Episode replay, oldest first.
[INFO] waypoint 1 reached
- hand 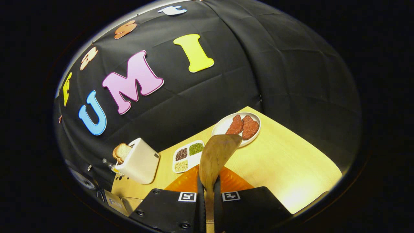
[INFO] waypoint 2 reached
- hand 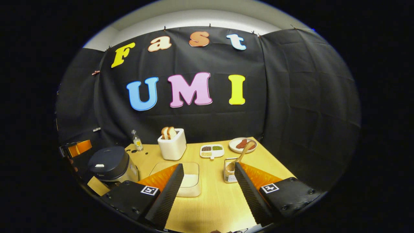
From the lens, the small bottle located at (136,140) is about 65.3cm away.
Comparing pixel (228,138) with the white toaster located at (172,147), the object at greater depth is pixel (228,138).
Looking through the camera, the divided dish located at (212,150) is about 69.5cm away.
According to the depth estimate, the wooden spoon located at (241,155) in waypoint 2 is 41.7cm from the camera.
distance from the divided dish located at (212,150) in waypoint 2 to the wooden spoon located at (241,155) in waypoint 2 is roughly 31.0cm
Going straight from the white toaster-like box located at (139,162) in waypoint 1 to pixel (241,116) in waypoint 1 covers 51.4cm.
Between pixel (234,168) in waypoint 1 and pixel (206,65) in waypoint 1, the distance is 60.7cm.
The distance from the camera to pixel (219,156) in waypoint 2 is 61.8cm.
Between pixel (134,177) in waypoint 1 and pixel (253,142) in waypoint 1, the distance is 50.8cm.
